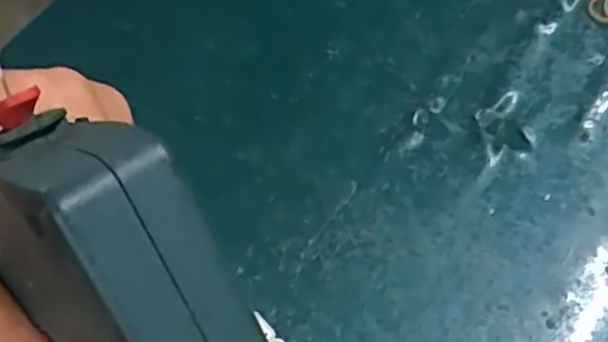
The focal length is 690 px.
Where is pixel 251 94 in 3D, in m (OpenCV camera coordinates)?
(-0.024, -0.034, 0.320)

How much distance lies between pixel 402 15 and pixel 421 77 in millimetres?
38

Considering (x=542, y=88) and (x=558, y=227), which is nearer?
(x=558, y=227)

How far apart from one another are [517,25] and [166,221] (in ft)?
0.868

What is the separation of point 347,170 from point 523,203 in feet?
0.253

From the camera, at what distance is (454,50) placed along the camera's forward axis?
33.6 cm

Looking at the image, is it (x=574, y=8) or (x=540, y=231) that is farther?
(x=574, y=8)

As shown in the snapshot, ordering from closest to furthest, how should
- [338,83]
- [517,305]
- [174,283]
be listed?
1. [174,283]
2. [517,305]
3. [338,83]

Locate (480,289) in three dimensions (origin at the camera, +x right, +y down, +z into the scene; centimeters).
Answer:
(7.1, 4.8, 27.8)

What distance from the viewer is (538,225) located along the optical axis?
29.4 cm

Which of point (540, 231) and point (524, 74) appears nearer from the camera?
point (540, 231)

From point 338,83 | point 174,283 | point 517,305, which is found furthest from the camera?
point 338,83

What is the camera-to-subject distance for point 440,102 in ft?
1.060

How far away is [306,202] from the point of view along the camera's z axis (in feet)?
0.966

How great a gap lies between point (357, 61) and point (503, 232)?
10.5cm

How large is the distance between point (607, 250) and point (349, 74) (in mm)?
138

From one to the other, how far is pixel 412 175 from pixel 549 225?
61mm

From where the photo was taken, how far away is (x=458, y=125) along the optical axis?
31.6 centimetres

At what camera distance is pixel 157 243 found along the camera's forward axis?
0.127 meters

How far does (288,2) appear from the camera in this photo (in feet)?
1.156

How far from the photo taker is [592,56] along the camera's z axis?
338 millimetres

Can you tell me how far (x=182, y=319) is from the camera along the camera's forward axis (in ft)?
0.421

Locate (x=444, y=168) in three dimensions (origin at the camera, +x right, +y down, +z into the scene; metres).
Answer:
(0.062, -0.001, 0.304)
